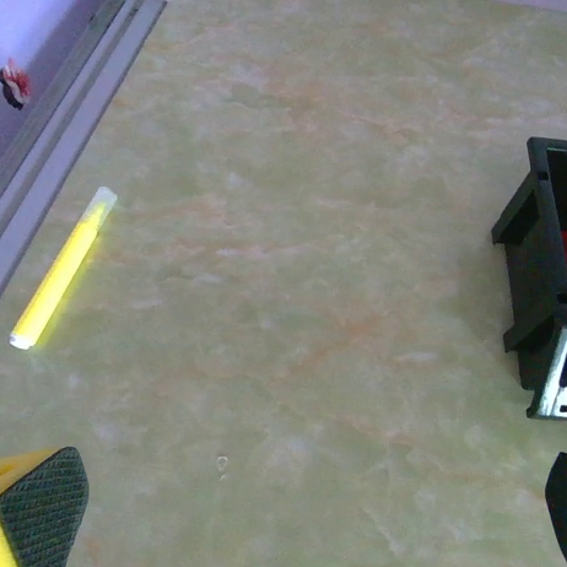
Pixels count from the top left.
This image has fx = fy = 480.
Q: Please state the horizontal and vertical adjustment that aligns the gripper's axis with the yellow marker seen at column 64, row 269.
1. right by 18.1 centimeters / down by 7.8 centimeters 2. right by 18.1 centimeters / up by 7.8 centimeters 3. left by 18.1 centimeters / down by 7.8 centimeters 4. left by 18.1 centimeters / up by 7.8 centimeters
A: 3
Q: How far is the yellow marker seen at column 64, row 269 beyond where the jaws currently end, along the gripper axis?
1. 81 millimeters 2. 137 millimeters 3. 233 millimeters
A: 3
